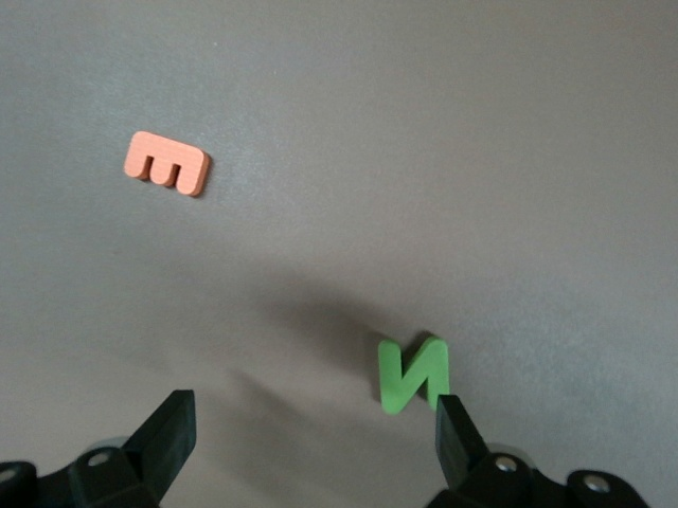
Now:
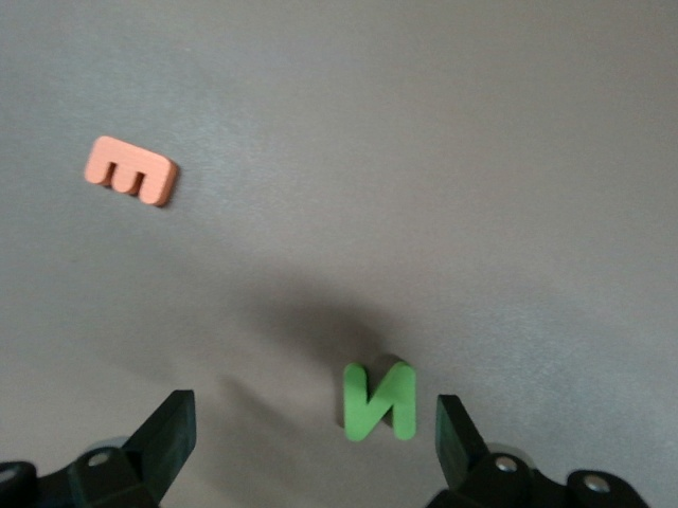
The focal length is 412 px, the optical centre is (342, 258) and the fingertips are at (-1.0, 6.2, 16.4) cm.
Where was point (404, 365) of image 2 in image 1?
[436, 340]
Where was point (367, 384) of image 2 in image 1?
[402, 359]
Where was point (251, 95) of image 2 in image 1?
[277, 85]
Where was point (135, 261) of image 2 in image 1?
[173, 250]
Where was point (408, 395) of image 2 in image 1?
[441, 368]
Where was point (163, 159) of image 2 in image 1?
[197, 150]
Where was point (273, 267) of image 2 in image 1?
[305, 250]
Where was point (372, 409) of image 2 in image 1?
[407, 382]
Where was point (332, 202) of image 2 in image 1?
[359, 186]
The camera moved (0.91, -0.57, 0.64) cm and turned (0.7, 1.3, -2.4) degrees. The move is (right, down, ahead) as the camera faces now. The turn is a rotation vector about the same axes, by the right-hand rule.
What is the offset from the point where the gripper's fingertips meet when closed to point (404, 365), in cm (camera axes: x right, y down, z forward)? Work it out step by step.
In image 1: (436, 340)
Lens distortion: small
Corrected for the turn = (436, 340) rotated by (-0.7, -1.3, 2.4) degrees = (423, 349)
Disparity in x = 423 − 404 = 19 px
Pixels from centre = 423 − 342 = 81 px
Depth = (focal length × move right − pixels from centre × move ahead) / disparity = (412 × 0.91 − 81 × 0.64) / 19 = (374.92 − 51.84) / 19 = 323.08 / 19 = 17.0 cm
Right of the camera = (x − centre x) × depth / focal length = (404 − 342) × 17.0 / 412 = 2.6 cm
Down from the camera = (y − centre y) × depth / focal length = (365 − 258) × 17.0 / 412 = 4.4 cm
From the fingertips = (right, down, depth) − fingertips = (2.6, 4.4, 17.0) − (-1.0, 6.2, 16.4) = (3.6, -1.8, 0.6) cm
Would closing now pinch that exact spot? maybe
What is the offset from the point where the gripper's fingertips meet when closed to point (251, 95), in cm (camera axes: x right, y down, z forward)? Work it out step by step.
In image 1: (277, 85)
Lens distortion: small
Corrected for the turn = (277, 85) rotated by (-0.7, -1.3, 2.4) degrees = (275, 88)
Disparity in x = 275 − 251 = 24 px
Pixels from centre = 275 − 342 = -67 px
Depth = (focal length × move right − pixels from centre × move ahead) / disparity = (412 × 0.91 − (-67) × 0.64) / 24 = (374.92 − (-42.88)) / 24 = 417.8 / 24 = 17.4 cm
Right of the camera = (x − centre x) × depth / focal length = (251 − 342) × 17.4 / 412 = -3.8 cm
Down from the camera = (y − centre y) × depth / focal length = (95 − 258) × 17.4 / 412 = -6.9 cm
From the fingertips = (right, down, depth) − fingertips = (-3.8, -6.9, 17.4) − (-1.0, 6.2, 16.4) = (-2.8, -13.1, 1.0) cm
Would closing now pinch that exact spot? no
